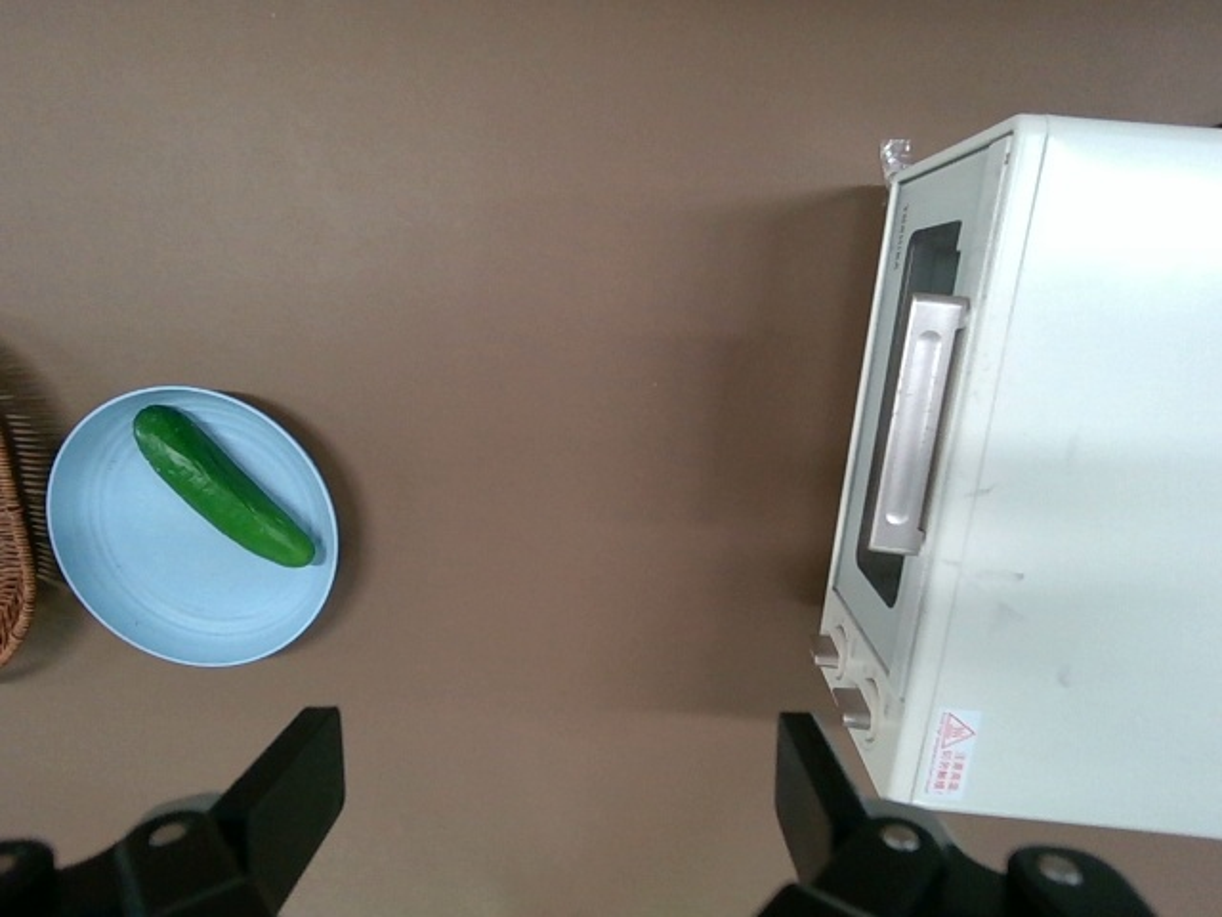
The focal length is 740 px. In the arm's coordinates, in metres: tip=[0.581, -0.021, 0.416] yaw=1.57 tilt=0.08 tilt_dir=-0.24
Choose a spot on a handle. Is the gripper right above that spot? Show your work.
Handle: at (936, 316)
Going straight down, the gripper lands at: (618, 418)
Gap right in the picture ≈ 0.161 m
Gap up in the picture ≈ 0.076 m
Picture right, in the arm's axes = (cos(yaw), sin(yaw)) = (cos(1.57), sin(1.57)) = (0.001, 1.000)
Picture up, in the arm's axes = (-sin(yaw), cos(yaw)) = (-1.000, 0.001)
Move = gap right × picture right + gap up × picture up = 0.161 × (0.001, 1.000) + 0.076 × (-1.000, 0.001) = (-0.076, 0.161) m
New position = tip + move = (0.581, -0.021) + (-0.076, 0.161) = (0.505, 0.140) m
Length of the move = √((-0.076)² + 0.161²) = 0.178 m
Lined up (within 0.02 m)? 0.178 ≥ 0.02, so no
